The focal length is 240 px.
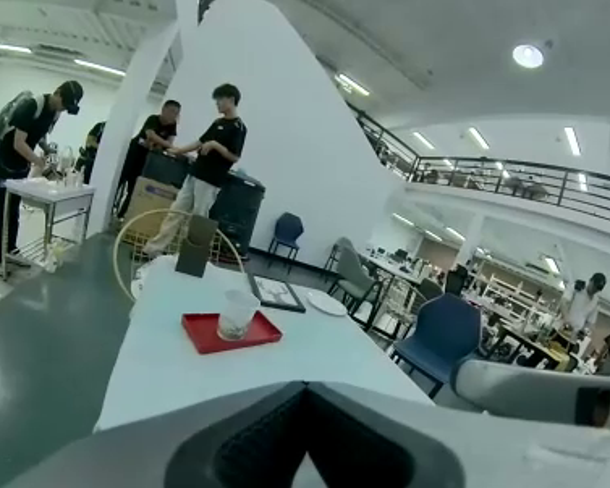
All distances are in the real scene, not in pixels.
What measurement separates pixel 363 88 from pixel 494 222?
3.88 meters

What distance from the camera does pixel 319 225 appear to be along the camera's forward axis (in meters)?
3.89

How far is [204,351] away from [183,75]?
361.9 centimetres

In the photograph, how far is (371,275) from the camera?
2524 mm

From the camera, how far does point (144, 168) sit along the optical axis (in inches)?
89.92

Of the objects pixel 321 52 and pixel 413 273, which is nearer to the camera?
pixel 413 273

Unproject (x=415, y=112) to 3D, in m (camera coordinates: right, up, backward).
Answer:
(2.380, 2.895, -4.763)

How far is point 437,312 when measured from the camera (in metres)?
1.47

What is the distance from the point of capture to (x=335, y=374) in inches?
18.25

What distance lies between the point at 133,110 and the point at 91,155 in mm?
874

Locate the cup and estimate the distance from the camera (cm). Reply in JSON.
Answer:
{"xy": [237, 320], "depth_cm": 42.0}

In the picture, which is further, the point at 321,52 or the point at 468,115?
the point at 321,52

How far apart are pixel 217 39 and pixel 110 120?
1878mm

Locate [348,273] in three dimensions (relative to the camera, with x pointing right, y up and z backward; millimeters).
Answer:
(397, -270, -2178)

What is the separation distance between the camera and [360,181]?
4.01 m

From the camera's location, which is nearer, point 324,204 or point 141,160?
point 141,160

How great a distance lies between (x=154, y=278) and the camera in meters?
0.54

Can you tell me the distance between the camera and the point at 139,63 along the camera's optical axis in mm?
1867
